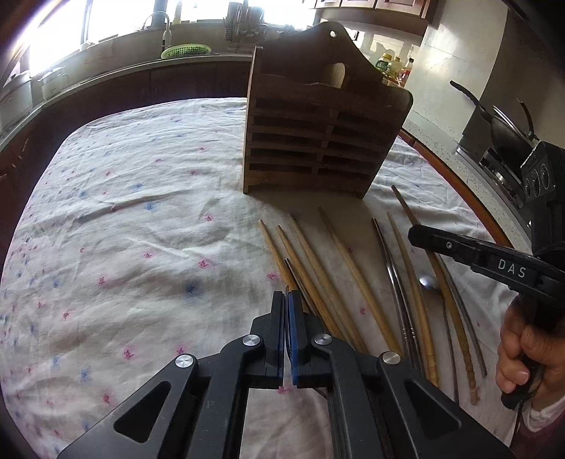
How far off is the spot at (137, 210) from whoever took this picture, in centimeters? Tell me briefly.
It's 18.1 cm away.
Distance of the spot at (278, 209) from the lens, in centimeters? Tell me briefly.
21.8 cm.
The spot at (447, 189) or the spot at (378, 78), farther from camera? Tell me briefly.
The spot at (447, 189) lies farther out.
What is the depth value of the spot at (265, 228), in centimeters? Tell me briefly.
About 19.8 cm from the camera.
Of the spot at (416, 289) and the spot at (100, 243), which lies nearer to the camera? Tell me briefly.
The nearer one is the spot at (100, 243).
Judging from the image, how far is the spot at (416, 289) from the spot at (100, 243), in centimeters? Tell me briefly.
Around 31.0 cm, point to point.
